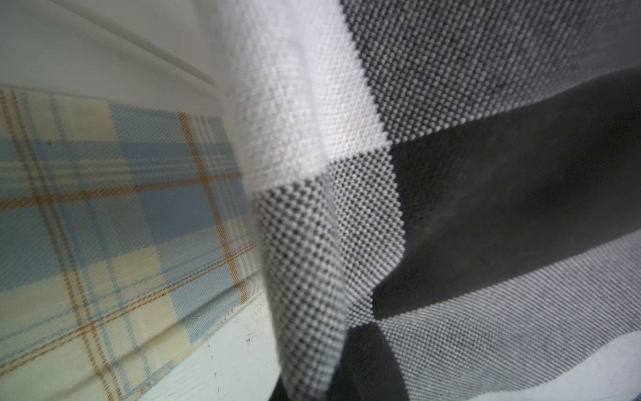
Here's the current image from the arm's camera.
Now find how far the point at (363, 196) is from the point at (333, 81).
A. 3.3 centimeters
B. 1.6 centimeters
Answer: A
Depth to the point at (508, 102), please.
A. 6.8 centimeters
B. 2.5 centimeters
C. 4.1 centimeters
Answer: A
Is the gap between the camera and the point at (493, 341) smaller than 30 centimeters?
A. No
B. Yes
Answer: B
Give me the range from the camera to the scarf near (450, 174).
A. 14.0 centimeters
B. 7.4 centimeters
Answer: B
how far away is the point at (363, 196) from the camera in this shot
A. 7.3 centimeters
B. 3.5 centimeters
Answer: A
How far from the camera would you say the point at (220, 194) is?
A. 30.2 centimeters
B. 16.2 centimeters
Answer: A
